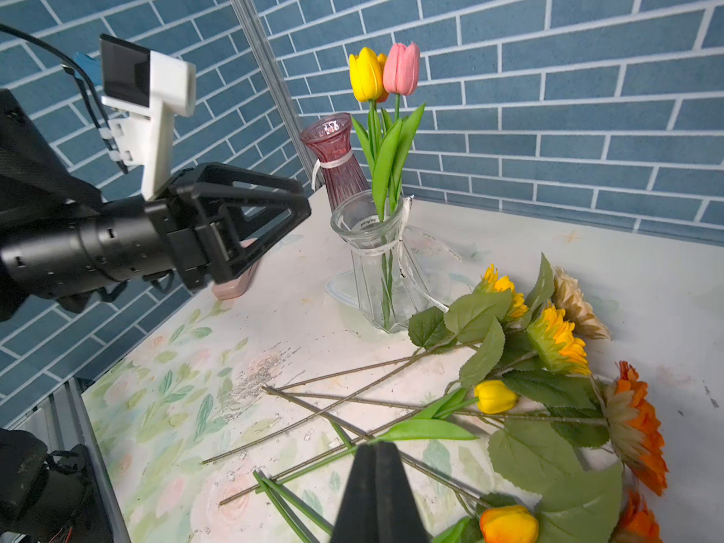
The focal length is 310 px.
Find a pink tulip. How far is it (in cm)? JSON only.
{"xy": [402, 63], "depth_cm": 29.1}
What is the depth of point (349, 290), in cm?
55.9
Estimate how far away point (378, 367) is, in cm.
44.1
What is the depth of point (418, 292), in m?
0.429
